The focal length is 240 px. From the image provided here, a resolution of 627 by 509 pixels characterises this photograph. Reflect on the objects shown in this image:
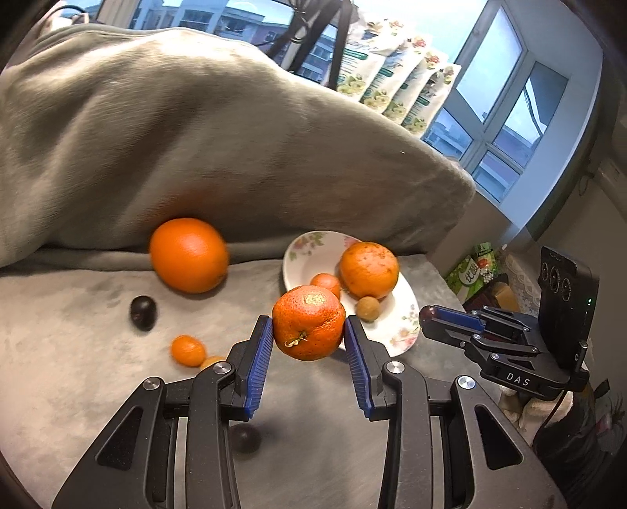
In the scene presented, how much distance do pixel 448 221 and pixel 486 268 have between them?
0.380 metres

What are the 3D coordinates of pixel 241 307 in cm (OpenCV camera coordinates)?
(-6.3, 4.4, 21.9)

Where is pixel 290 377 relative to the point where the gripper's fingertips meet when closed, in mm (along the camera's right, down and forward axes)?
(-15, 65, 58)

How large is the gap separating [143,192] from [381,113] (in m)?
0.415

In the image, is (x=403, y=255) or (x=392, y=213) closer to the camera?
(x=392, y=213)

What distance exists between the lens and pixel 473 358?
0.145 meters

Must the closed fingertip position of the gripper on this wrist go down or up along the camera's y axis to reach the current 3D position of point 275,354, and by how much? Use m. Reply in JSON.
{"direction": "down", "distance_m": 0.048}

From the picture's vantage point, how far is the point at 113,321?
0.482ft

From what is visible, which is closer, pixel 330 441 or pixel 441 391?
pixel 441 391

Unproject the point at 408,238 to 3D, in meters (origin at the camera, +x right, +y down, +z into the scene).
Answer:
(0.172, -0.037, 0.391)

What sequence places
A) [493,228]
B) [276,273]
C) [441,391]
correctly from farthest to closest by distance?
[493,228] → [276,273] → [441,391]

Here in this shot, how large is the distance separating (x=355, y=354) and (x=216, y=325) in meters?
0.144

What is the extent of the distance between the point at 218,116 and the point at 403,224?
0.302 m

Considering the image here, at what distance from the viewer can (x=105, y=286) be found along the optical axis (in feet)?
0.527

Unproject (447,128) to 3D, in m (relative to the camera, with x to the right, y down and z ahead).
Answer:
(0.941, -0.898, 1.257)

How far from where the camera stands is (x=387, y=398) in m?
0.067

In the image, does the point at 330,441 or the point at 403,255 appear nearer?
the point at 330,441

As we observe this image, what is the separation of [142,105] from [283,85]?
0.103 meters

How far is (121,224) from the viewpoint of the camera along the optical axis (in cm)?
16.2

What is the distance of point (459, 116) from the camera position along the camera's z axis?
3.817ft

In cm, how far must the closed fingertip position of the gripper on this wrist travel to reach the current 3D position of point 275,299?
11.6

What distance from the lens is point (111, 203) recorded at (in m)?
0.144

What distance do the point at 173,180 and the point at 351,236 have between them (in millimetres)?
240

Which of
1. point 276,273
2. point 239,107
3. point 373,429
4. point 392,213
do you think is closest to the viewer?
point 239,107

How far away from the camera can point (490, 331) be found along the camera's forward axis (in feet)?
0.598

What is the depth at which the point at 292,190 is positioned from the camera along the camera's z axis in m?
0.220

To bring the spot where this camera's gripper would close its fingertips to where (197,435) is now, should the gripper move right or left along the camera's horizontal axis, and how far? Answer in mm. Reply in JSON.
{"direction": "left", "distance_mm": 29}
